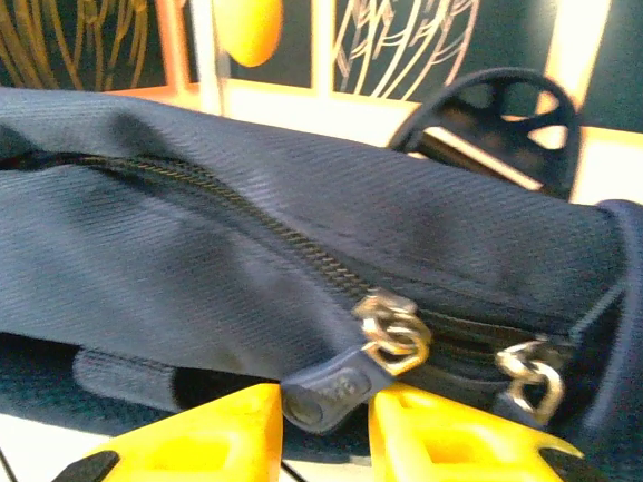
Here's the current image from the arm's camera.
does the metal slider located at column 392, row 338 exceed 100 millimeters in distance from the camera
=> No
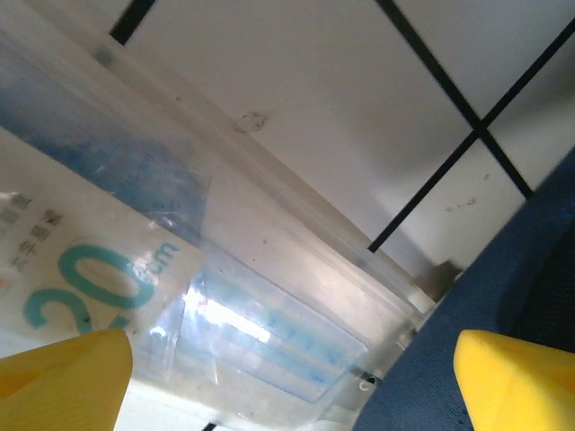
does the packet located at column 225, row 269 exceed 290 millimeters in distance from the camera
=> No
